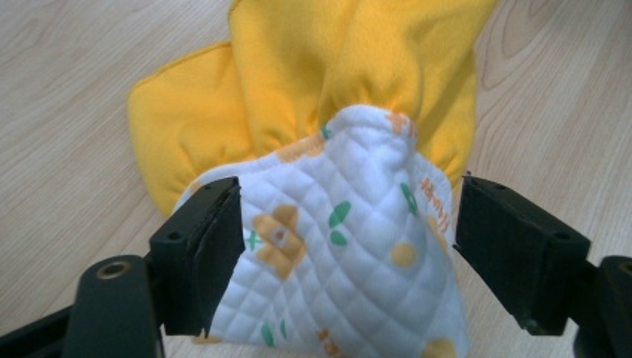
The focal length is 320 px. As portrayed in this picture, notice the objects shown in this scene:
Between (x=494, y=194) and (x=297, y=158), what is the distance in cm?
6.9

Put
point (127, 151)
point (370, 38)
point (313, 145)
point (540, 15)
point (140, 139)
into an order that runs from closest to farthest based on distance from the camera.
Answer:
point (370, 38)
point (313, 145)
point (140, 139)
point (127, 151)
point (540, 15)

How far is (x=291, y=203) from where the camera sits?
12.6 cm

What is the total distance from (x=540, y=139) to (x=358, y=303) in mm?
154

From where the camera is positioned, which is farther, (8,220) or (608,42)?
(608,42)

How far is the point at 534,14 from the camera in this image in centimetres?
20.9

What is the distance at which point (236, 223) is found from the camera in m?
0.095

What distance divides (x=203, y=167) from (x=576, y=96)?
21.2 cm

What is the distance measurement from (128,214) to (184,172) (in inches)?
2.21

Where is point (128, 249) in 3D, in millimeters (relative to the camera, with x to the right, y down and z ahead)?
(-97, 37, 167)

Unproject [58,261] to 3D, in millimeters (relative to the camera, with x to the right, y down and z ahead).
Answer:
(-133, 43, 166)

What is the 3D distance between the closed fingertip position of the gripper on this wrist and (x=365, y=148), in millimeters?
24

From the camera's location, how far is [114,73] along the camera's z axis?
20.2 cm

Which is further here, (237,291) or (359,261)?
(237,291)

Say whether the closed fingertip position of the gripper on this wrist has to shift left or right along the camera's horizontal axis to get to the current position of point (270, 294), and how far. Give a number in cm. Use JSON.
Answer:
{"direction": "left", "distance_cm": 2.9}

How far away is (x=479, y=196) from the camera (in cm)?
8.9

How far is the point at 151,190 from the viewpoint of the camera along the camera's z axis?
0.154m

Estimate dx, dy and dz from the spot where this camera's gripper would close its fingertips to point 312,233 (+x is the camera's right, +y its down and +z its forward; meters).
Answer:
(-0.011, 0.012, 0.003)

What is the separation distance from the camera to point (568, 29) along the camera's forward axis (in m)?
0.204

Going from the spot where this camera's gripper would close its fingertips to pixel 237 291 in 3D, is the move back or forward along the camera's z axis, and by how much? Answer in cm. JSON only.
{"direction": "forward", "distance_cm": 2.6}

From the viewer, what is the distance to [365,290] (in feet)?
0.310

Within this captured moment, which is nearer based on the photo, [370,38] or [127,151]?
[370,38]

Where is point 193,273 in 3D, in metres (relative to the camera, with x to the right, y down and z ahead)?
(-0.026, 0.020, 0.067)

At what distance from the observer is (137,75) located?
20.2cm

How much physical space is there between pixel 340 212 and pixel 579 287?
0.059 metres

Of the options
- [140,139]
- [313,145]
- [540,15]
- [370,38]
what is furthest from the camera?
[540,15]
